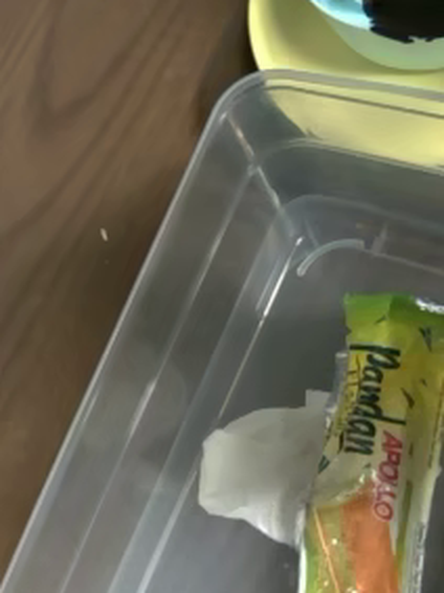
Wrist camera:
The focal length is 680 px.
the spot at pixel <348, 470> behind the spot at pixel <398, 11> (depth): 6 inches
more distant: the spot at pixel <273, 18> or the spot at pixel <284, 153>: the spot at pixel <273, 18>
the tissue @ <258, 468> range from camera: 10 inches
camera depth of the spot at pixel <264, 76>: 9 inches
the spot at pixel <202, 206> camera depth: 10 inches
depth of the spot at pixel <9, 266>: 15 inches
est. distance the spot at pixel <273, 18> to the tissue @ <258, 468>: 9 inches
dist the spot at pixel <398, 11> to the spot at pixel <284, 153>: 7 inches
